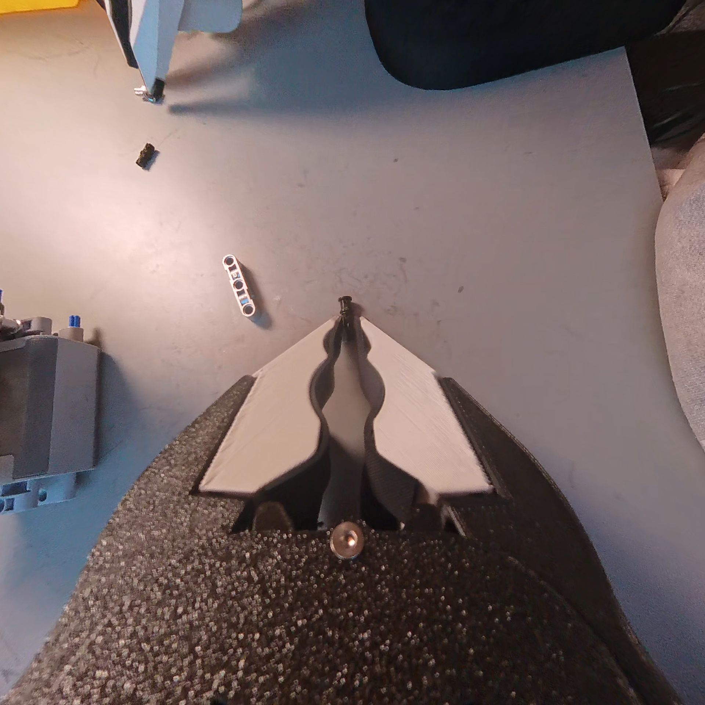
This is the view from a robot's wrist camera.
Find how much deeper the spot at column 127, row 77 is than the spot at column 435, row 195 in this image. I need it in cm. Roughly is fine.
5

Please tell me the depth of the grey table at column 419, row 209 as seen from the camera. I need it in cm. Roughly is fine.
17

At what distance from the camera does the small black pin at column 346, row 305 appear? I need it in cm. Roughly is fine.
15

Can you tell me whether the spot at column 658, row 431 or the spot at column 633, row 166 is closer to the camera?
spot at column 658, row 431

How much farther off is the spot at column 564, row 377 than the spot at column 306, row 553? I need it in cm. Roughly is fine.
9

